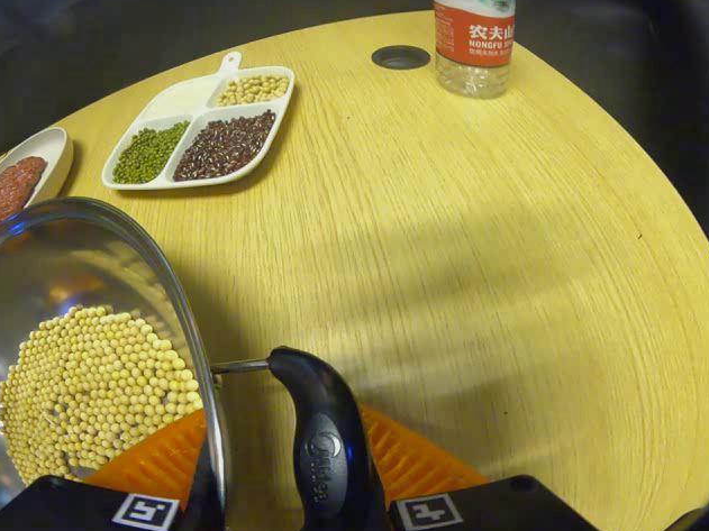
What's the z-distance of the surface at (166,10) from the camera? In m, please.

Roughly 0.283 metres.

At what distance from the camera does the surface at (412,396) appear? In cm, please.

14.7 centimetres or so.

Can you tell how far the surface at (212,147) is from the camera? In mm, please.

Somewhere near 231 millimetres.

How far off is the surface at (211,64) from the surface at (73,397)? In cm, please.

Best guess: 40.9 centimetres.

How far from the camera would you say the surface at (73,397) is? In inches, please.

6.0 inches.

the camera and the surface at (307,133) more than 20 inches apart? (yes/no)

no

